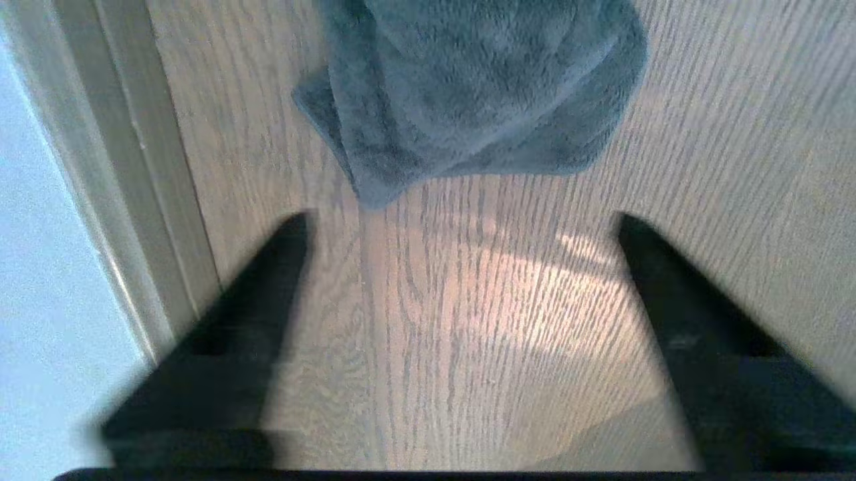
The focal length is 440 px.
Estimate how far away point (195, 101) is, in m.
0.25
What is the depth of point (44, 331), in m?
0.21
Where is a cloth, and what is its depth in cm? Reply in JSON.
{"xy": [467, 87], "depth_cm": 20.4}
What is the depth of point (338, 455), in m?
0.45
